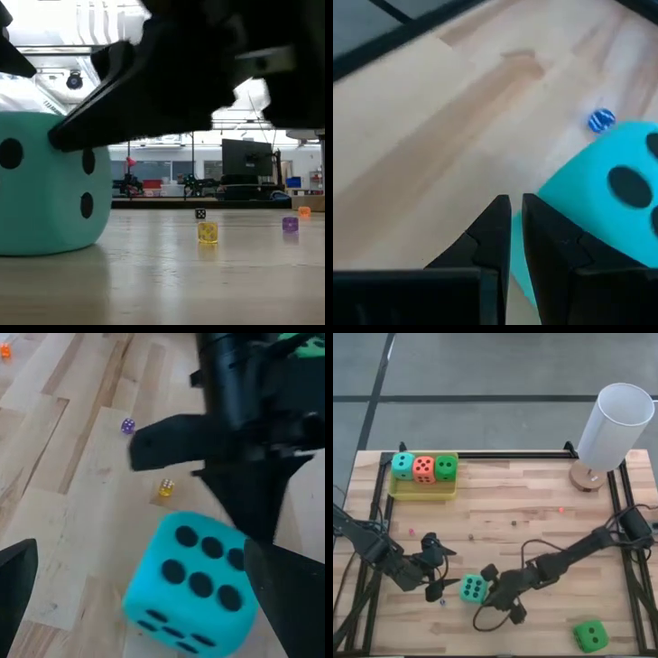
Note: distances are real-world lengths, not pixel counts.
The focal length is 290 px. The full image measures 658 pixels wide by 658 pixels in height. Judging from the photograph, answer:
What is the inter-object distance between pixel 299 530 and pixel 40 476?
0.287 meters

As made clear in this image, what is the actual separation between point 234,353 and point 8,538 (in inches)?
9.49

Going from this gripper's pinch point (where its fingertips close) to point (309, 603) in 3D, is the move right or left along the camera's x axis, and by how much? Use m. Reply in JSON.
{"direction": "right", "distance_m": 0.045}

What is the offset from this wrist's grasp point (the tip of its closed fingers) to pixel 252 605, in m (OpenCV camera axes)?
(0.064, 0.051, 0.089)

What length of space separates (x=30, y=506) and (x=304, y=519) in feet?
0.979

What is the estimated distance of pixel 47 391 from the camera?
0.389 m

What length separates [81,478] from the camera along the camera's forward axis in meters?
0.315

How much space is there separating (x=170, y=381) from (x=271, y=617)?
1.385 ft

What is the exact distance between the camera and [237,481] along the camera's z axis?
0.222 meters

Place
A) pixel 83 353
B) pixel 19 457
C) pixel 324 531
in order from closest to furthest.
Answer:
pixel 19 457 → pixel 324 531 → pixel 83 353

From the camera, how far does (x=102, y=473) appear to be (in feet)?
1.070

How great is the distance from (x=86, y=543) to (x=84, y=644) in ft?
0.290

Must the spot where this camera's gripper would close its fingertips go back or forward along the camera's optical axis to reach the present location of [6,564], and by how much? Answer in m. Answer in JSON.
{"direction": "back", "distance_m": 0.033}

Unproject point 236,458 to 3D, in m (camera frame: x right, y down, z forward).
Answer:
(0.049, -0.025, 0.206)

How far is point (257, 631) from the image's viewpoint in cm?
26.3

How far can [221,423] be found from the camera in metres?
0.180

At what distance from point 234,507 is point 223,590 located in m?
0.066

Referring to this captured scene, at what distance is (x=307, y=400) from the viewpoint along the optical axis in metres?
0.184

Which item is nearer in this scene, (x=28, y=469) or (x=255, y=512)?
(x=255, y=512)

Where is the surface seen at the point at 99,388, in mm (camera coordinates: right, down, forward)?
(-91, -155, 415)

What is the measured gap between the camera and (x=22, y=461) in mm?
310

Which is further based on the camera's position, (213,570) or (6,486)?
(6,486)

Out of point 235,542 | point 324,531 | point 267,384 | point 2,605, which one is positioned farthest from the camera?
point 324,531

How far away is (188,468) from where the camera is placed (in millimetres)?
360

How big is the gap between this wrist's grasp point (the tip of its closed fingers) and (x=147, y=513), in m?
0.199

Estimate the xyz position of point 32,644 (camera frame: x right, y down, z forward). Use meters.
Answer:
(-0.100, 0.117, 0.212)

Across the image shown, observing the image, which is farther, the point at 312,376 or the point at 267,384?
the point at 267,384
